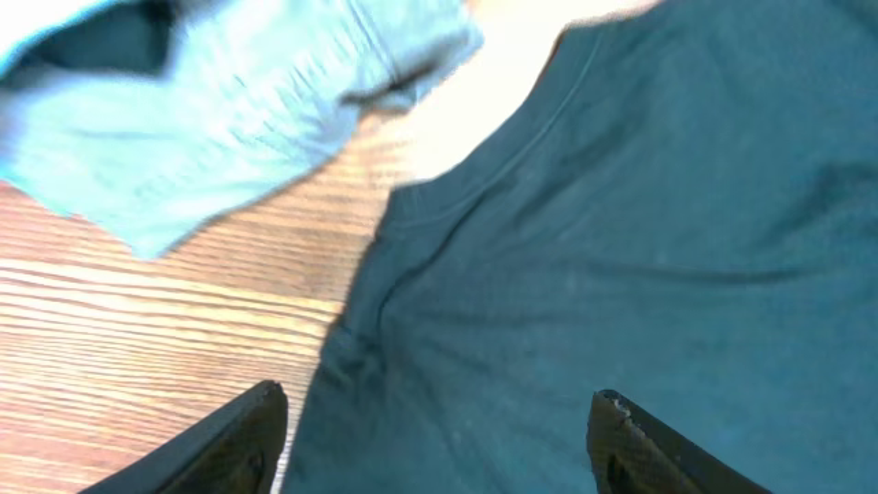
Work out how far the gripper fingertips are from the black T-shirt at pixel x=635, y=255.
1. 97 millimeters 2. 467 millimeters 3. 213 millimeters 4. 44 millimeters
3
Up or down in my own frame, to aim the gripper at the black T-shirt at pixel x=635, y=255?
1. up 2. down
2
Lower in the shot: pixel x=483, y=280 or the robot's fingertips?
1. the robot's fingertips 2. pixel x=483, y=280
1
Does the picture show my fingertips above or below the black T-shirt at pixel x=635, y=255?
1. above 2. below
2
